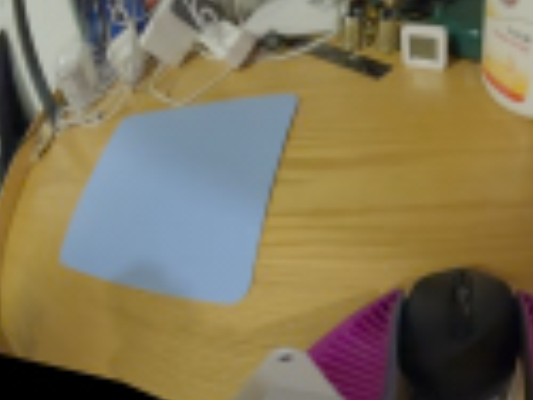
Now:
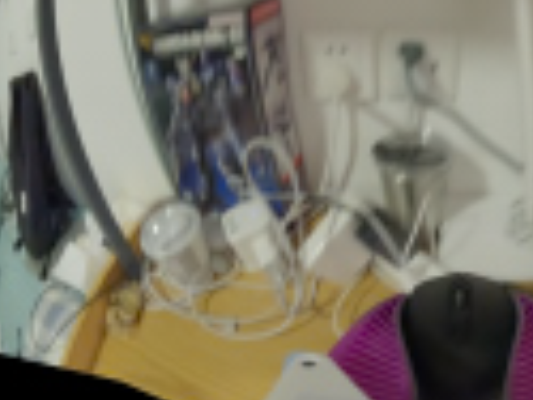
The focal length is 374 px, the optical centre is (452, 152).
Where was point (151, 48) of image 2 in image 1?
out of view
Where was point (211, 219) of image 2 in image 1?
[107, 60]
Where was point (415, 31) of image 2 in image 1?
out of view
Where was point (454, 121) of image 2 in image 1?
out of view
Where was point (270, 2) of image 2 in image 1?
out of view
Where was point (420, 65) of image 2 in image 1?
out of view
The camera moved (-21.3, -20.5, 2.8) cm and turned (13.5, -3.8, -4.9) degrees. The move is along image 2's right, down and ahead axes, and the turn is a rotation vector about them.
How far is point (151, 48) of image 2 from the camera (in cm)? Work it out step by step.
Match in image 1: out of view, so can't triangulate
Estimated depth ≈ 32.7 cm
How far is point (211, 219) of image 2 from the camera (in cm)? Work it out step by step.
Match in image 1: (107, 60)
Lens distortion: too large to triangulate
Estimated depth ≈ 45.4 cm
